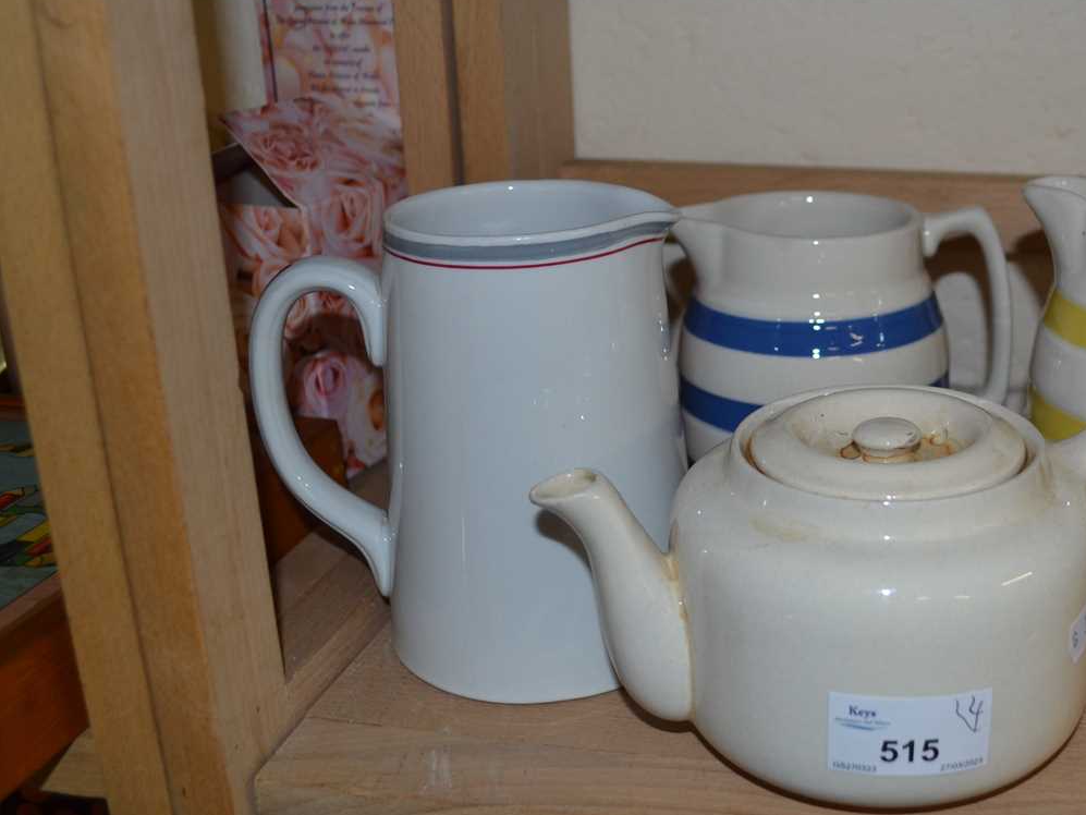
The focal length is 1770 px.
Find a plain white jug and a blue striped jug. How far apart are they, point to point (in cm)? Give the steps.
Plain white jug: at (496, 420), depth ≈ 64.9 cm
Blue striped jug: at (817, 302), depth ≈ 74.0 cm
Gap across the image ≈ 12.8 cm
Depth gap = 74.0 − 64.9 = 9.1 cm
Straight-line distance = √(gap across the image² + depth gap²) = √(12.8² + 9.1²) = 15.7 cm
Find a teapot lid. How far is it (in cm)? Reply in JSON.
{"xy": [888, 446], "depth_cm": 61.3}
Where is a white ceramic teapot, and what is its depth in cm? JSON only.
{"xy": [879, 588], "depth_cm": 57.8}
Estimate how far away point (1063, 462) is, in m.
0.637
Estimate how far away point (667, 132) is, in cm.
91.3
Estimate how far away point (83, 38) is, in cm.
53.3
